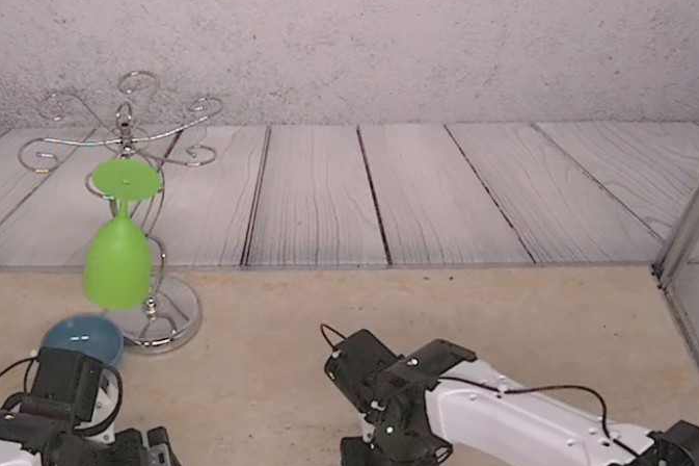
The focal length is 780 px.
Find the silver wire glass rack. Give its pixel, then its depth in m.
(168, 319), 1.221 m
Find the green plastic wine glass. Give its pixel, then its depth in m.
(116, 268), 0.909 m
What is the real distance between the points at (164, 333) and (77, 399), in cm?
44.0
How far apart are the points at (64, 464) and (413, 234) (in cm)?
74.7
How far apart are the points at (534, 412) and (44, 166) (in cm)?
59.5
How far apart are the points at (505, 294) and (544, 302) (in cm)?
5.9
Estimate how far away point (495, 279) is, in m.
1.240
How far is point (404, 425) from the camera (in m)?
0.701
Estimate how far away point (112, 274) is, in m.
0.913
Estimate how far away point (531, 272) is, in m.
1.251
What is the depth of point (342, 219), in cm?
120.3
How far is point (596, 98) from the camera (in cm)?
105.2
